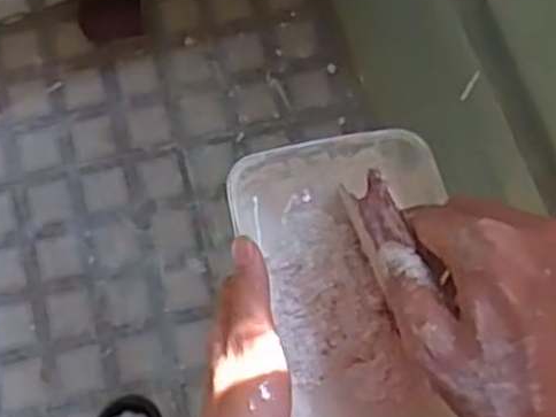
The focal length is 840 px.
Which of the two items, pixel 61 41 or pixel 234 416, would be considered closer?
pixel 234 416

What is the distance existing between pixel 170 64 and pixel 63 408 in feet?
2.068

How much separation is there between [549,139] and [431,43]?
21.3 cm

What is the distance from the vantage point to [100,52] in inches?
59.55

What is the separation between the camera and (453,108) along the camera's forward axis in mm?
1073

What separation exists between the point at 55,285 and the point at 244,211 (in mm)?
1025

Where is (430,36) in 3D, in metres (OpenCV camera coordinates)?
(0.190, -0.217, 1.082)

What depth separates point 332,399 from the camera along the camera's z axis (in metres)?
0.461

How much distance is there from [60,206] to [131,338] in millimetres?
263

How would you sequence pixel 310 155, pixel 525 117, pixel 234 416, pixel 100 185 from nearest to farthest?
pixel 234 416 < pixel 310 155 < pixel 525 117 < pixel 100 185

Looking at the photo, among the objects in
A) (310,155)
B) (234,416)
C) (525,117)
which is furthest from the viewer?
(525,117)

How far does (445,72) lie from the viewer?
1069 mm

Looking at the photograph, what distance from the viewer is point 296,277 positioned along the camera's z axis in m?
0.472

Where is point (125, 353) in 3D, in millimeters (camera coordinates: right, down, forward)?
(-256, 243, 1392)

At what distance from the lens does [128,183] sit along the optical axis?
1.464 meters

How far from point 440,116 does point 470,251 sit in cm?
78.2

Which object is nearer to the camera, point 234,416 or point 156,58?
point 234,416

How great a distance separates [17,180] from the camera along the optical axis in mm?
1438

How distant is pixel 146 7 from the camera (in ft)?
4.961

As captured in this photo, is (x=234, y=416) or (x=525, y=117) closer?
(x=234, y=416)

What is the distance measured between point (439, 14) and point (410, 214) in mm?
728

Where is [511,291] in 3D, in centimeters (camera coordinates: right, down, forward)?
(8.9, 3.2, 33.2)

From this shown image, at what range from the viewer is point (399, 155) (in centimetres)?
49.1
